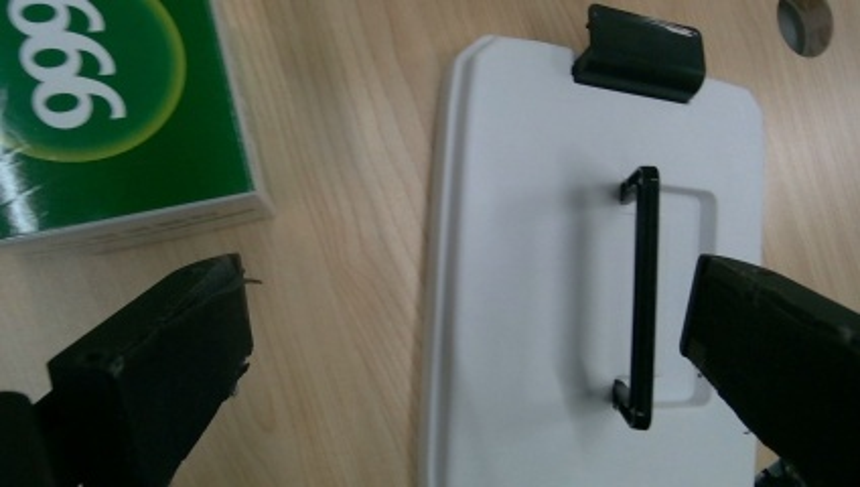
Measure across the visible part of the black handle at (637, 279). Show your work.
Physical size ≈ 10.2 cm
Opposite edges: (630, 424), (643, 167)
Size in the image = √((643 − 630)² + (424 − 167)²) = 257 px
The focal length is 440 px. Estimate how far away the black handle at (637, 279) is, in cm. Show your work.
Depth = focal length × physical size ÷ size in the image = 440 × 10.2 ÷ 257 = 17.5 cm
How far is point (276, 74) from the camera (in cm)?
19.8
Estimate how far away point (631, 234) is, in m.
0.215
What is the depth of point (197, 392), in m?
0.071
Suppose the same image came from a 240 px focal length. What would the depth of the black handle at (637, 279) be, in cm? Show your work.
Depth = focal length × physical size ÷ size in the image = 240 × 10.2 ÷ 257 = 9.5 cm
